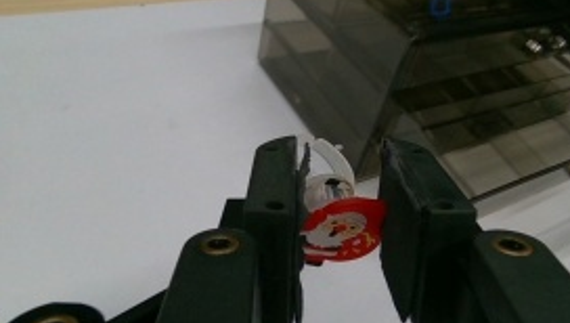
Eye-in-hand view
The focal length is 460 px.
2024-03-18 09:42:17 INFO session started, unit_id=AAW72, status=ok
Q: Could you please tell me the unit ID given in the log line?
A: The unit ID in the log line is AAW72.
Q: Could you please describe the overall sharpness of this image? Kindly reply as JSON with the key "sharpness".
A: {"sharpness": "somewhat soft and grainy"}
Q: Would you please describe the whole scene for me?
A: A dark gripper with two jaws is positioned around a small red and whitish item above a white surface. Behind it, towards the upper right, is a translucent, smoky-coloured container.
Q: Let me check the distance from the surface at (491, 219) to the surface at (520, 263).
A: 239 millimetres.
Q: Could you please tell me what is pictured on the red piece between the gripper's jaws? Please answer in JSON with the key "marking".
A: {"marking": "a Santa face with a white beard"}
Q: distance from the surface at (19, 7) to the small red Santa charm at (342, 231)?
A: 365 millimetres.
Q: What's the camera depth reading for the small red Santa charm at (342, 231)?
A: 99 millimetres.
